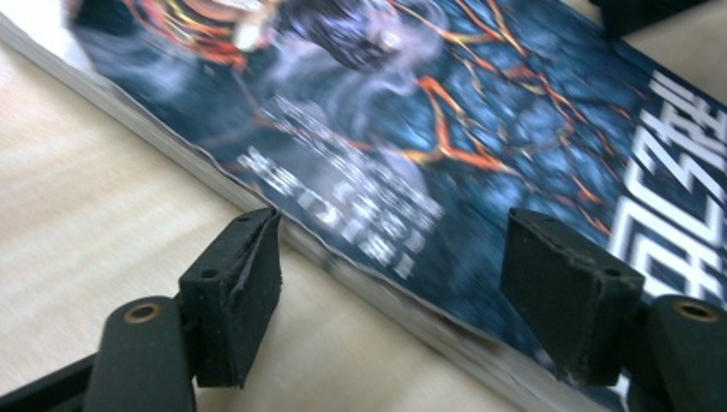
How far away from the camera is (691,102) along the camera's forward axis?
0.176 m

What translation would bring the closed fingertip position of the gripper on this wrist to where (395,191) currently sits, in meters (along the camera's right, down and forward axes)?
(0.000, -0.011, 0.007)

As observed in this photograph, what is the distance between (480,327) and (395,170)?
54 mm

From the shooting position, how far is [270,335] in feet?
0.328

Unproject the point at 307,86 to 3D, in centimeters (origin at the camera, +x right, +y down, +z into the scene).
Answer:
(-1.9, -4.1, 12.8)

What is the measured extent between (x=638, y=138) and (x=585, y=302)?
12.7 centimetres

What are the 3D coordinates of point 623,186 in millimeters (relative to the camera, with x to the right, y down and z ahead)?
(102, -7, 143)

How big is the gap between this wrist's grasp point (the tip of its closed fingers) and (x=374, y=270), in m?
0.015

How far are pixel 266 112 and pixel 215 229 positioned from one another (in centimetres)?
4.1

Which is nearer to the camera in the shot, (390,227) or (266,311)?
(266,311)

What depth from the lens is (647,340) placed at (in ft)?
0.198

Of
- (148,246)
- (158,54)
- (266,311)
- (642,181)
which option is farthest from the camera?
(642,181)

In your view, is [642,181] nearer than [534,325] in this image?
No

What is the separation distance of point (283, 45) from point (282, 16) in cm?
1.4

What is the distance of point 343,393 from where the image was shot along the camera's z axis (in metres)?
0.098

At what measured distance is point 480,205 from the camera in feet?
0.355

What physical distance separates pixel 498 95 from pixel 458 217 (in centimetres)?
7.0

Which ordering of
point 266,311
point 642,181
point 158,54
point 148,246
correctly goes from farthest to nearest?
1. point 642,181
2. point 158,54
3. point 148,246
4. point 266,311

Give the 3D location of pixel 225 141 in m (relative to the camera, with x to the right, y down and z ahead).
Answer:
(-0.042, -0.020, 0.114)

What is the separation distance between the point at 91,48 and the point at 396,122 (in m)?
0.103

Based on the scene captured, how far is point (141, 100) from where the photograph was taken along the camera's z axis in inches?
4.53

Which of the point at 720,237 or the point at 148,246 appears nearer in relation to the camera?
the point at 148,246

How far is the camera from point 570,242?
0.076m

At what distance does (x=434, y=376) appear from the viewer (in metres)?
0.106

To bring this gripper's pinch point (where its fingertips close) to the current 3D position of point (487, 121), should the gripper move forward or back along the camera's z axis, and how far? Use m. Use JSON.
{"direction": "forward", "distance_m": 0.028}

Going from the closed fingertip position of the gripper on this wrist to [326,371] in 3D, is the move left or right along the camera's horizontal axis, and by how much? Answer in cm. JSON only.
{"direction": "left", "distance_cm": 2.0}

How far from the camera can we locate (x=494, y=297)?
0.312ft
